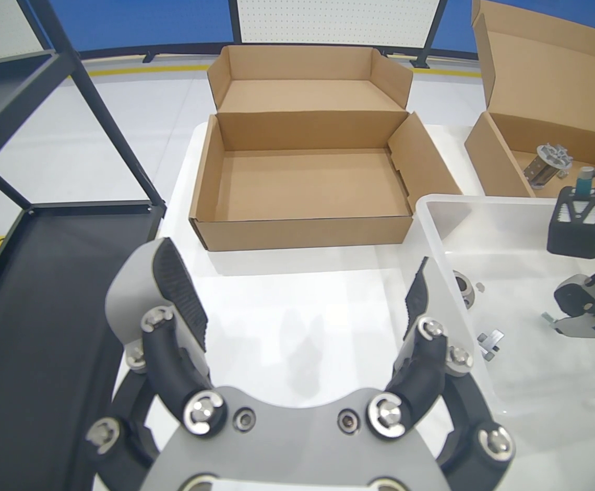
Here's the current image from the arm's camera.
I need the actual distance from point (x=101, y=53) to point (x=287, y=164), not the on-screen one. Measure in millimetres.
2034 millimetres
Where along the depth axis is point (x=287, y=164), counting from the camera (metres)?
0.412 metres
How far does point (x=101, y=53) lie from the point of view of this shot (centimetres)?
149.5 centimetres
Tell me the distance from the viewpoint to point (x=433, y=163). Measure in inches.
13.6 inches
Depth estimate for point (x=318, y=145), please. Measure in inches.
16.9 inches
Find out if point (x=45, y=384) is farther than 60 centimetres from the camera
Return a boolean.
false
